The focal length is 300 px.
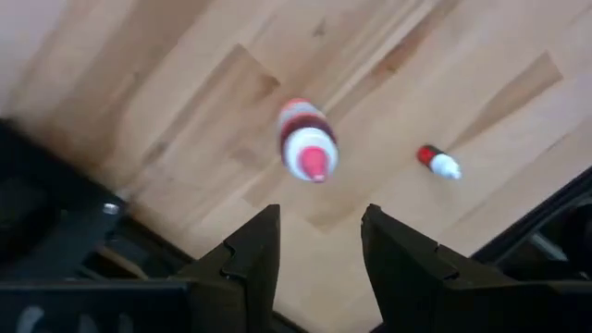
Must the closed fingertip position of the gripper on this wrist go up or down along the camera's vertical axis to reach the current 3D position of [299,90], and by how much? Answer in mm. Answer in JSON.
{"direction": "up", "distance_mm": 82}

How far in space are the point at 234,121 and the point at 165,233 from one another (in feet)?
0.42

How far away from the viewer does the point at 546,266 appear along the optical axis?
0.34 metres

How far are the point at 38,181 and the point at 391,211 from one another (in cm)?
29.7

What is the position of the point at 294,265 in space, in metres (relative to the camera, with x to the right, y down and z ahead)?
(-0.004, 0.099, 0.310)

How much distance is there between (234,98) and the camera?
23.8 centimetres

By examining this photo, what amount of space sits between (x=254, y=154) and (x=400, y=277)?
196 mm

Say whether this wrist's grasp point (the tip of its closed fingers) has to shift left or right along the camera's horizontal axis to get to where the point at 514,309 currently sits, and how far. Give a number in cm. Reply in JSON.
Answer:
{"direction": "right", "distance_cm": 2.1}

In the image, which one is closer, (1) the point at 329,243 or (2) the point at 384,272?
(2) the point at 384,272

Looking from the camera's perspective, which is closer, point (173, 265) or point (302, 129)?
point (302, 129)

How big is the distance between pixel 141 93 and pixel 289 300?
250mm

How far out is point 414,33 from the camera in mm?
229

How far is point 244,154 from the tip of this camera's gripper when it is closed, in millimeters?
160

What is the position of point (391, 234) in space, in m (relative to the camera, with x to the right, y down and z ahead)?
(0.025, 0.018, 0.081)

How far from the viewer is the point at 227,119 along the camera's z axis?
0.799ft

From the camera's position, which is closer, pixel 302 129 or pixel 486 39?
pixel 302 129

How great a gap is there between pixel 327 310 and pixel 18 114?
0.34m

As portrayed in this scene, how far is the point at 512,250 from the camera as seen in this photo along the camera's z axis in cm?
32.0

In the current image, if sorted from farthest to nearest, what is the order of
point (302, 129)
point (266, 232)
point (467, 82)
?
point (467, 82) → point (302, 129) → point (266, 232)

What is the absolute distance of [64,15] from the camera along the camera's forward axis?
0.679ft

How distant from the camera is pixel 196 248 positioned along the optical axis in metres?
0.29

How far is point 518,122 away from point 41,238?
414 mm

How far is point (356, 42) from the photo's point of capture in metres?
0.23

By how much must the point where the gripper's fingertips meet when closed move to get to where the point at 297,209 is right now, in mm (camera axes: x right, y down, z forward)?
(-11, 19, 174)

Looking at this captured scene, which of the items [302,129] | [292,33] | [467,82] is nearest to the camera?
[302,129]

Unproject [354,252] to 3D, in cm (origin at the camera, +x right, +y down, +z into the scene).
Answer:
(5.8, 8.7, 31.0)

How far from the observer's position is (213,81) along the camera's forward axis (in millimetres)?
231
